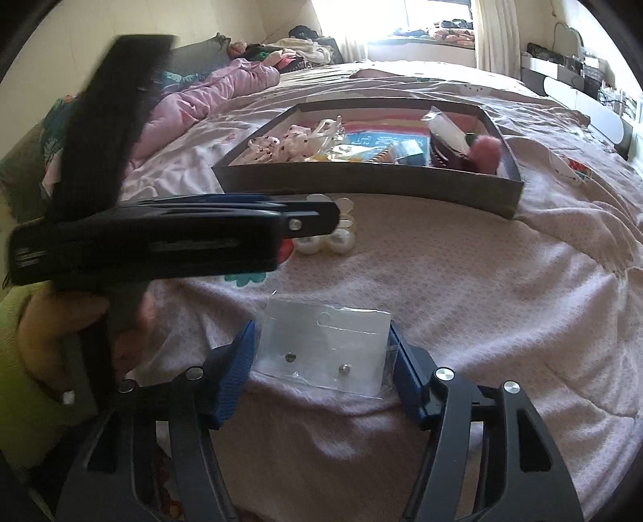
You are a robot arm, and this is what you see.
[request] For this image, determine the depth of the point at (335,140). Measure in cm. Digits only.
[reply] 26.1
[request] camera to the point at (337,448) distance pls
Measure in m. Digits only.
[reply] 0.082
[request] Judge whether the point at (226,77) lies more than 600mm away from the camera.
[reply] yep
